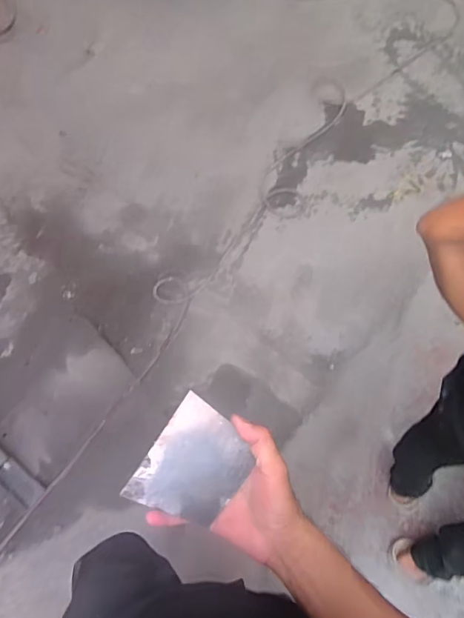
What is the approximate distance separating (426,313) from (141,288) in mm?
1062

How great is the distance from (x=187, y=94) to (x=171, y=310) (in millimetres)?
1225

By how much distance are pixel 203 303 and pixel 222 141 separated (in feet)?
2.814

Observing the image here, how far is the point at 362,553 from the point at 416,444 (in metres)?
0.342

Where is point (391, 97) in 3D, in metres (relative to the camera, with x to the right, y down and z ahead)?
(0.779, -1.032, 2.307)

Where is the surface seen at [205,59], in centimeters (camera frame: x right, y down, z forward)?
(-13.6, -128.7, 244.0)

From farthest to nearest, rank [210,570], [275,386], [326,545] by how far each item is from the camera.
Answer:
[275,386], [210,570], [326,545]

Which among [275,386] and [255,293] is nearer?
[275,386]

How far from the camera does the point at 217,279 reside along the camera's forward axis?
1.836 metres

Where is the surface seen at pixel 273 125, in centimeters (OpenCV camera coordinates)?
(19.6, -86.0, 221.7)

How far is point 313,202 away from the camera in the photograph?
2.035 metres

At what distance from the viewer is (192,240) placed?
1.926 metres

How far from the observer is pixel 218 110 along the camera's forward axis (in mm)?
2298

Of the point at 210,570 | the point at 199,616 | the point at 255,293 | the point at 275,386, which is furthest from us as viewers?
the point at 255,293

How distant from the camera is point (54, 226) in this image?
6.456ft

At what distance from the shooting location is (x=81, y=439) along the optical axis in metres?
1.521

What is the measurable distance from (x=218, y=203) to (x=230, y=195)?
0.218 ft

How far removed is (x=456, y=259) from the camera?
0.644 metres

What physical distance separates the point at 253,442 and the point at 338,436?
1.151 metres

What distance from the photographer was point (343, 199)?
6.681 feet

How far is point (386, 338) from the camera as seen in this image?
1686mm

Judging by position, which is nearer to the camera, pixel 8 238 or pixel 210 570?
pixel 210 570
